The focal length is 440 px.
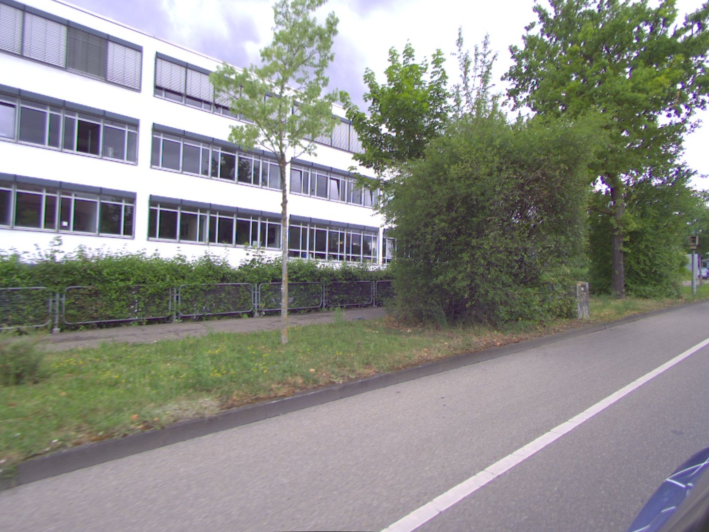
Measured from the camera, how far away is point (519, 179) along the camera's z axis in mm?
8946

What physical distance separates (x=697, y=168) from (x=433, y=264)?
15.7 meters

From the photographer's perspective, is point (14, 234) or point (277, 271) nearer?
point (277, 271)

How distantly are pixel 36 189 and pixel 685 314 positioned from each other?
87.7 ft

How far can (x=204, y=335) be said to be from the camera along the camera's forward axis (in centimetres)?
792

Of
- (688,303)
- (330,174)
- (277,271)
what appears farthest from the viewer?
(330,174)

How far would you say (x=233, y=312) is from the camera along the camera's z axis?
12.1 metres

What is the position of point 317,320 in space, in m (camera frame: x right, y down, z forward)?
(-0.96, 1.32, 11.06)

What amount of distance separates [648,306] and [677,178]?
7.07 m

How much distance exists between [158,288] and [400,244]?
5912mm

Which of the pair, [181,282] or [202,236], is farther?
[202,236]

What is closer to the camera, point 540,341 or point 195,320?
point 540,341

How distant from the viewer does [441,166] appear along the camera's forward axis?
9064 millimetres

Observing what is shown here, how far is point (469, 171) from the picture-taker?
8489 millimetres

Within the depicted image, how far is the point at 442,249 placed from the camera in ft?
29.6

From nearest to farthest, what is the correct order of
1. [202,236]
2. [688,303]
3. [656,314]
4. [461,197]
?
[461,197] < [656,314] < [688,303] < [202,236]

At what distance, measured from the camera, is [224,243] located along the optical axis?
25295 mm

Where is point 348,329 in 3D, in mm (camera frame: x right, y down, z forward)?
(-136, 1187, 8582)

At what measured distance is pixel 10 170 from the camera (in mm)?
18182

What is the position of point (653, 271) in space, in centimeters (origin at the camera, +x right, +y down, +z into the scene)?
(1254, 24, 1939)

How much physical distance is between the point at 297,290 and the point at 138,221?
42.1ft

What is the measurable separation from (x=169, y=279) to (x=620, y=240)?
16953 millimetres

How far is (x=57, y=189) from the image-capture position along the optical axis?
19.4 m
